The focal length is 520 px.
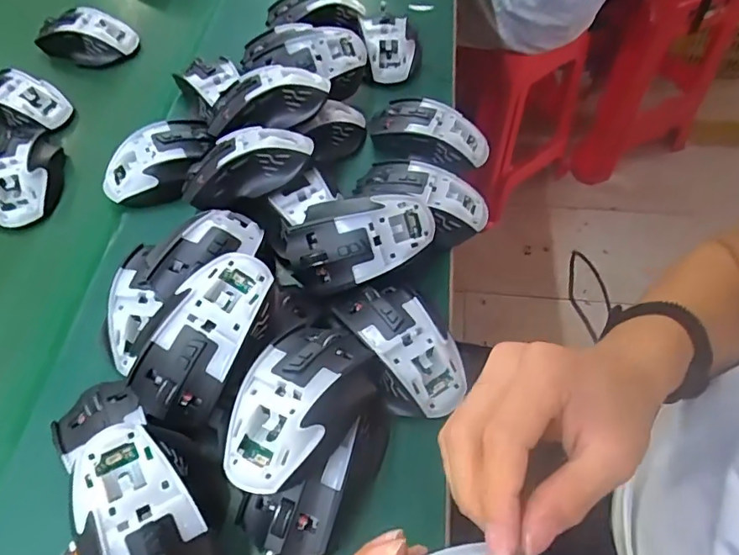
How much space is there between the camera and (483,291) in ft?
4.319

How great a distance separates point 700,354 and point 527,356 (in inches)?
6.34

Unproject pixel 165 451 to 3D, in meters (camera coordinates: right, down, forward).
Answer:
(-0.120, 0.103, 0.307)

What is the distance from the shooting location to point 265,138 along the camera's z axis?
1.401 ft

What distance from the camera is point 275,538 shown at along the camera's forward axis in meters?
0.311

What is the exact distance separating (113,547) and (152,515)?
0.023 m

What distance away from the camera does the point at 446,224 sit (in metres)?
0.440

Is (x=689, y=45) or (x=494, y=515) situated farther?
(x=689, y=45)

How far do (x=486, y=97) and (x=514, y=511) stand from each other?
1090mm

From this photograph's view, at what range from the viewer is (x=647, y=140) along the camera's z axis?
58.50 inches

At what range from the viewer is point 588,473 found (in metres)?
0.227

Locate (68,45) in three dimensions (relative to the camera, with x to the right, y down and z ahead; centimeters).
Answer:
(-35.7, -27.4, 61.7)

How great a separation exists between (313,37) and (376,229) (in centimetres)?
25.2

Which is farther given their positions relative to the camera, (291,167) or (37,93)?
(37,93)

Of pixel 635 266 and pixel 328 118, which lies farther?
pixel 635 266

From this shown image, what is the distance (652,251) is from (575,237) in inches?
8.58

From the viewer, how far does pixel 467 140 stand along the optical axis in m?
0.499

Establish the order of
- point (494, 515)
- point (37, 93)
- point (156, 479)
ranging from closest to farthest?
point (494, 515), point (156, 479), point (37, 93)

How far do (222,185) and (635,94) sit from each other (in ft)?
3.959

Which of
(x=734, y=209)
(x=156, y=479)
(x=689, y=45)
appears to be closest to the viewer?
(x=156, y=479)

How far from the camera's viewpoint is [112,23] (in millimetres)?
623

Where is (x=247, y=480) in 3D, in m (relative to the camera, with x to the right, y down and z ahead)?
(-0.070, 0.116, 0.298)

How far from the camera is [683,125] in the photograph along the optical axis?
1510 millimetres
